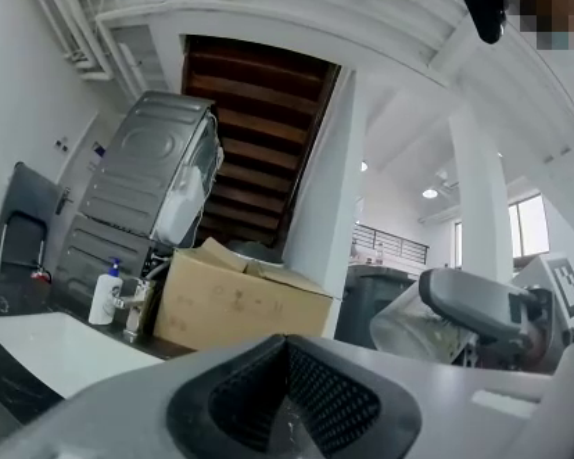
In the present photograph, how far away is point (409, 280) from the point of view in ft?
3.254

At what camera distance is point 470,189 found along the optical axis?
1.103m

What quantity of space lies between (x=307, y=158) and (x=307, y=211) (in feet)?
1.941

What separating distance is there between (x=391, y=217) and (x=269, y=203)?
2.593 m

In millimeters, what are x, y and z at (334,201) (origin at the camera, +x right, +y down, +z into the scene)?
(255, -149, 1093)

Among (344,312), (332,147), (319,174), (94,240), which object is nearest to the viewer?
(94,240)

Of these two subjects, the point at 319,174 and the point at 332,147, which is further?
the point at 319,174

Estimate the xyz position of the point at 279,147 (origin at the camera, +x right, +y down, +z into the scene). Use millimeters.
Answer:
(-75, -819, 2011)

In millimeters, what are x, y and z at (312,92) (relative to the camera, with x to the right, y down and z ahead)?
(223, -1193, 1627)

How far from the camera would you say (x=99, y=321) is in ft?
1.455

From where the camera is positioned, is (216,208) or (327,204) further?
(216,208)

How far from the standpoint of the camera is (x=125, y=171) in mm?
905

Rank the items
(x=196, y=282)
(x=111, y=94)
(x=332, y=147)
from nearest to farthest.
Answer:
1. (x=196, y=282)
2. (x=332, y=147)
3. (x=111, y=94)

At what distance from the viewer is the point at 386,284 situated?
1.054 metres

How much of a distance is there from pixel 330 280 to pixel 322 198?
0.647 meters

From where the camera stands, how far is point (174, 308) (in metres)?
0.579

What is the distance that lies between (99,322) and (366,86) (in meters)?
1.864

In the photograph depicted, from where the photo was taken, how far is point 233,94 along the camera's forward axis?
1637mm

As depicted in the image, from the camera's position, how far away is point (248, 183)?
221.4 centimetres

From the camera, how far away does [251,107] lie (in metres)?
1.754

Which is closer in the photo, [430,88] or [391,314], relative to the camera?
[391,314]

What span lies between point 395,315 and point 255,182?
2.157 meters

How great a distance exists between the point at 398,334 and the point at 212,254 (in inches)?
42.22
